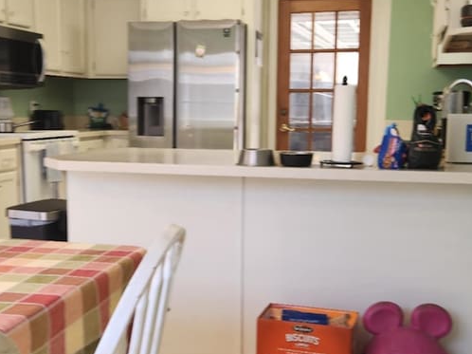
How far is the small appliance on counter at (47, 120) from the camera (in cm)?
557.0
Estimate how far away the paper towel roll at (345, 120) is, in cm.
258.4
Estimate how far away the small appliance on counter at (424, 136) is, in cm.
246.1
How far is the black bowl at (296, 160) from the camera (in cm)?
253.3
